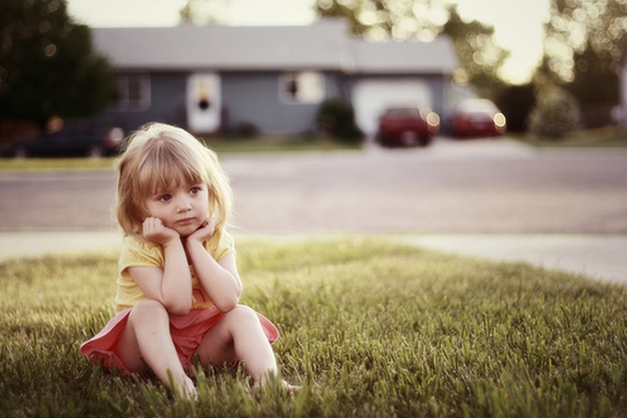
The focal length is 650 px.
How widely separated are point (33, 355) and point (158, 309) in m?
0.78

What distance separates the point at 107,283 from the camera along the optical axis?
4.81m

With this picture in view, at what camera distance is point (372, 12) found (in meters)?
52.6

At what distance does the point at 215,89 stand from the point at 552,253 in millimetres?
25499

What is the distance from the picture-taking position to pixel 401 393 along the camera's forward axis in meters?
2.42

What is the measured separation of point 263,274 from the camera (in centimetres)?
494

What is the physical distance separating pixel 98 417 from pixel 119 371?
18.1 inches

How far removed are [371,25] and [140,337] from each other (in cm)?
5280

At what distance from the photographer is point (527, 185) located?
36.8 ft

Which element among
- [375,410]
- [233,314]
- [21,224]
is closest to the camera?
[375,410]

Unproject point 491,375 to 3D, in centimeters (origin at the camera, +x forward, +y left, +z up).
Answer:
(257, -70, -65)

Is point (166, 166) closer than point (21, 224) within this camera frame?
Yes

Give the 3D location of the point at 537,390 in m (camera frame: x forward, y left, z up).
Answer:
(2.27, -0.78, -0.63)

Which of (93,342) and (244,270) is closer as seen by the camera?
(93,342)

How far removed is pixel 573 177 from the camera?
12250 mm

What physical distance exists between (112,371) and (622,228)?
582 cm

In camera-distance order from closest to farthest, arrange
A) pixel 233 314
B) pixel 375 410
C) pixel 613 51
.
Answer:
pixel 375 410 < pixel 233 314 < pixel 613 51

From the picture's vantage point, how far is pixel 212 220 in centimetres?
274

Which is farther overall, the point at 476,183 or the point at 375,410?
the point at 476,183

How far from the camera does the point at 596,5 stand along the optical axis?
56.1 meters

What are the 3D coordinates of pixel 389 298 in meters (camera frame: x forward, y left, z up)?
(3.91, -0.45, -0.54)

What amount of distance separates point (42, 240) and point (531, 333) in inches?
211

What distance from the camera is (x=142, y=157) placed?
104 inches
